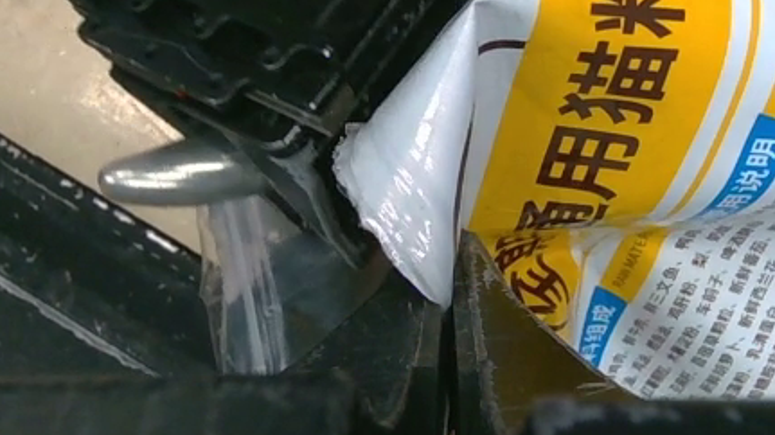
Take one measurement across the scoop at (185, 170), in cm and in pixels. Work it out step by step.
True span ≈ 1.6 cm
Endpoints: (185, 141), (185, 205)
Span in the image = 205 - 141 = 64 px
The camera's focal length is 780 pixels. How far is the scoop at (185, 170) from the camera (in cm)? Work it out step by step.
Depth = focal length · true span / span in the image = 780 · 1.6 / 64 = 19.5 cm
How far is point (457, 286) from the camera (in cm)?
11.5
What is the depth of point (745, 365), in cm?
17.9
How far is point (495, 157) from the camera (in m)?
0.140
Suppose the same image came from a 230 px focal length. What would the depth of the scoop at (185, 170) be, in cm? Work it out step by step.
Depth = focal length · true span / span in the image = 230 · 1.6 / 64 = 5.8 cm
